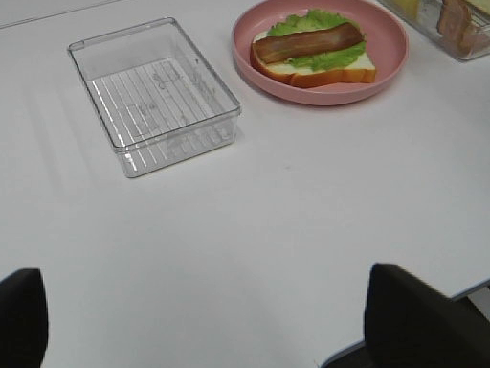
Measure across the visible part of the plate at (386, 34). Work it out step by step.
Physical span ≈ 20.3 cm
Edges: (233, 48), (408, 48)
Span in pixels = 408 - 233 = 175 px
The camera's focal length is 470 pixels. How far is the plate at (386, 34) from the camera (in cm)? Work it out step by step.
Depth = focal length × physical span / span in pixels = 470 × 20.3 / 175 = 54.5 cm
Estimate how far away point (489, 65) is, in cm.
57.5
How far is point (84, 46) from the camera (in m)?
0.549
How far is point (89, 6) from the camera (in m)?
0.691
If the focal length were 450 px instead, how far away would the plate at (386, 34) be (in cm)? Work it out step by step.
Depth = focal length × physical span / span in pixels = 450 × 20.3 / 175 = 52.2 cm
